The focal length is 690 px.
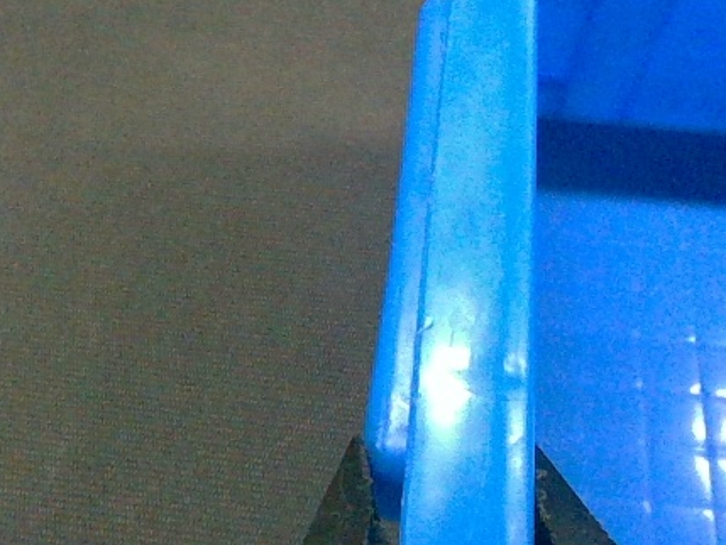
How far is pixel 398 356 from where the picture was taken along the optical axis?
0.289 feet

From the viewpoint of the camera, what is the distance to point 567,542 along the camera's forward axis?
0.07 meters

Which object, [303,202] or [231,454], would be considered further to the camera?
[303,202]

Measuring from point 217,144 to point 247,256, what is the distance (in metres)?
0.07

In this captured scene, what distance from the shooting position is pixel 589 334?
0.26 m

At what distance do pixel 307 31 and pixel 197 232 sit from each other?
5.76 inches

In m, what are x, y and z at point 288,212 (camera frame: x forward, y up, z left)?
(0.315, 0.027, 0.034)

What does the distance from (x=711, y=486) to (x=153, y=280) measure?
23.2 cm

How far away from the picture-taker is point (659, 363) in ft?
0.84

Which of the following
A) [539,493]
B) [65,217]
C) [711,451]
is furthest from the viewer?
[65,217]

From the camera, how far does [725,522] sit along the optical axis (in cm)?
22.3

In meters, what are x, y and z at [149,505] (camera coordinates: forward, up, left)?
(0.245, -0.084, 0.077)

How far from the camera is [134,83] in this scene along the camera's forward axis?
1.207 ft

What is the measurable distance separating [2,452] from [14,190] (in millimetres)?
132

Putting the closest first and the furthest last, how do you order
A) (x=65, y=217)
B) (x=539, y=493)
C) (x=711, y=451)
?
(x=539, y=493), (x=711, y=451), (x=65, y=217)

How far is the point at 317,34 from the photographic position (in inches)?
15.22

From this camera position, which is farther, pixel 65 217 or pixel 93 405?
pixel 65 217

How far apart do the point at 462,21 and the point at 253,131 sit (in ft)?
0.79

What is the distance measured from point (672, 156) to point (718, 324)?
0.271 feet

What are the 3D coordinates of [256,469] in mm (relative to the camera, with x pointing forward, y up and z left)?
(250, -73, 39)

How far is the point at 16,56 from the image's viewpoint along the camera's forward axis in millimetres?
384

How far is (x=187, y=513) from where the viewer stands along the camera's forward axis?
24.2 centimetres

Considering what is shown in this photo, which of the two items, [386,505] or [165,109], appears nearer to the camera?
[386,505]
